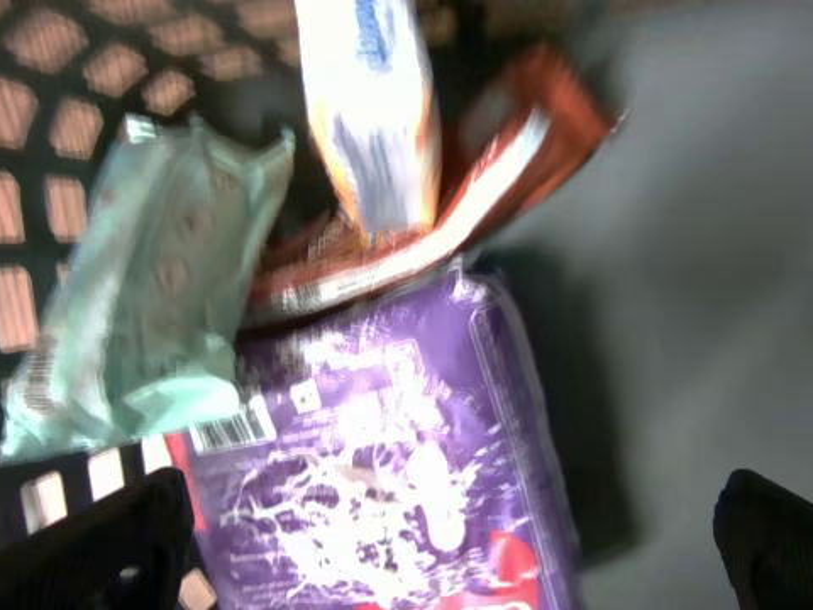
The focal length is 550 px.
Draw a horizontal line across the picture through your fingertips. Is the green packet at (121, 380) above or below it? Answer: The green packet at (121, 380) appears above the fingertips in the picture.
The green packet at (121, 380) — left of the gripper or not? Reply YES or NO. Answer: YES.
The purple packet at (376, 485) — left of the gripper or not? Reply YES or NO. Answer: YES.
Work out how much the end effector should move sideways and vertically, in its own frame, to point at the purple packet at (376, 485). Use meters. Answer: Move the gripper 0.022 meters left and 0.047 meters down.
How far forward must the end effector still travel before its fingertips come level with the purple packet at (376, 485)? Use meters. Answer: 0.052 meters or so.
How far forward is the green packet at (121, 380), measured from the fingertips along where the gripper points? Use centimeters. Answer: The green packet at (121, 380): 5.5 centimeters.
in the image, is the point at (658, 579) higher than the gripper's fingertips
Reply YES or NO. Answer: NO.
